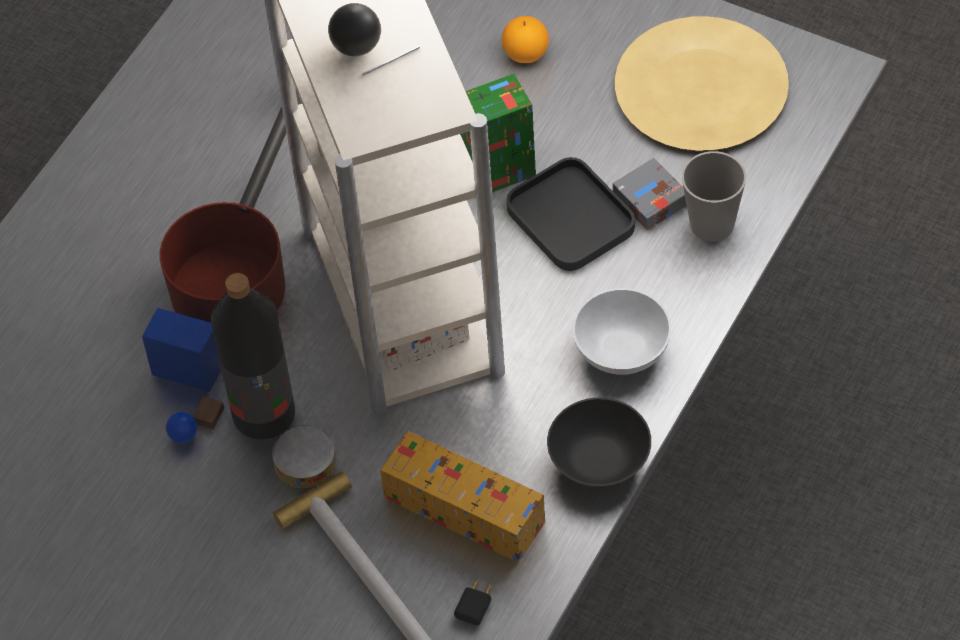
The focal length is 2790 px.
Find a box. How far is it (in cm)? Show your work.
Position in the image: (182, 349)
Opposite edges: (142, 337), (218, 359)
Size in the image = sqrt((218 - 142)^2 + (359 - 337)^2) = 79 px
True size ≈ 11.0 cm
Depth = focal length * true size / size in the image = 2790 * 11.0 / 79 = 388.5 cm
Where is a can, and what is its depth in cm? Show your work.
Position in the image: (304, 456)
Opposite edges: (273, 456), (335, 456)
Size in the image = 335 - 273 = 62 px
True size ≈ 8.4 cm
Depth = focal length * true size / size in the image = 2790 * 8.4 / 62 = 378.0 cm
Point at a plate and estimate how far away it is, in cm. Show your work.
Position in the image: (701, 83)
Opposite edges: (615, 83), (787, 83)
Size in the image = 787 - 615 = 172 px
True size ≈ 25.5 cm
Depth = focal length * true size / size in the image = 2790 * 25.5 / 172 = 413.6 cm
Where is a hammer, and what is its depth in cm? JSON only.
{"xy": [349, 548], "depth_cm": 370.7}
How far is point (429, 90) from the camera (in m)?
3.459
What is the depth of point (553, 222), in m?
4.026
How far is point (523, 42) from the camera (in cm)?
415.3
